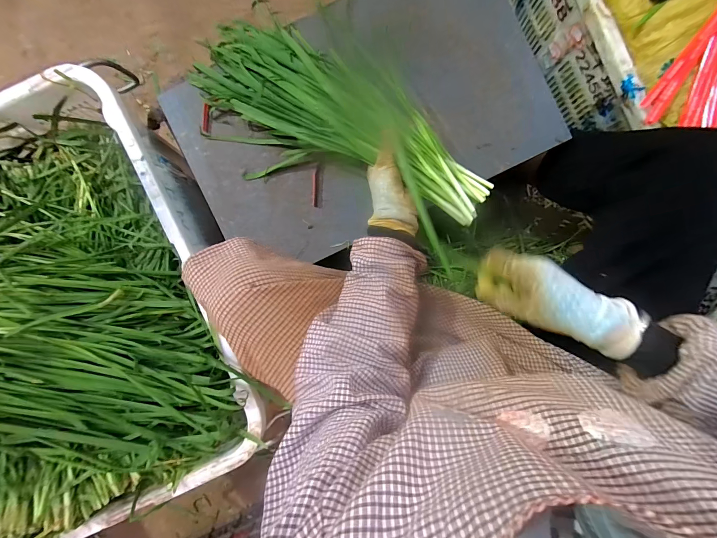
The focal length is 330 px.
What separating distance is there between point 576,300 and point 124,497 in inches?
27.81

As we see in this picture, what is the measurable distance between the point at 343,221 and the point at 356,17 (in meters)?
0.331

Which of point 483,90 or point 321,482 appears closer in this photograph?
point 321,482

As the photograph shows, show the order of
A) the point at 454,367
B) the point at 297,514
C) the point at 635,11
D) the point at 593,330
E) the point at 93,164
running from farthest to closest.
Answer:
the point at 93,164 > the point at 635,11 > the point at 454,367 > the point at 593,330 > the point at 297,514

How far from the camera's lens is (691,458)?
200 mm

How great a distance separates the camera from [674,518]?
17.5cm

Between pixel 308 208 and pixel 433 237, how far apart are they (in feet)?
0.778

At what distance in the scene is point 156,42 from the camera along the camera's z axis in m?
0.887

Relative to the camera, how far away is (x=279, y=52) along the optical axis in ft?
1.731

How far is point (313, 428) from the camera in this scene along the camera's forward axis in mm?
328

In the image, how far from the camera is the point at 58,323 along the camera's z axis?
18.51 inches

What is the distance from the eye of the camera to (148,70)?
0.881m

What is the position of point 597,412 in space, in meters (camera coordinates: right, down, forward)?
(0.182, 0.109, 0.249)

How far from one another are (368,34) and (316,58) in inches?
3.92

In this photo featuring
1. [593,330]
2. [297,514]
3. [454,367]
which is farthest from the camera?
[454,367]

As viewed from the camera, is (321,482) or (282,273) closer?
(321,482)

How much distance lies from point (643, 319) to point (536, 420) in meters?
0.176

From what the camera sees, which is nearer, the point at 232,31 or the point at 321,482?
the point at 321,482

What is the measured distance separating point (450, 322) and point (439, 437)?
0.899 ft

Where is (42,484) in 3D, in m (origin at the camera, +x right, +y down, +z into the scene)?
(-0.448, 0.306, 0.465)

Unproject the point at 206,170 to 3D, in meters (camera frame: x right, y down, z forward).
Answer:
(-0.257, -0.167, 0.553)

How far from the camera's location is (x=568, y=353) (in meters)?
0.439

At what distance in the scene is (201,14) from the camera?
88.0 cm
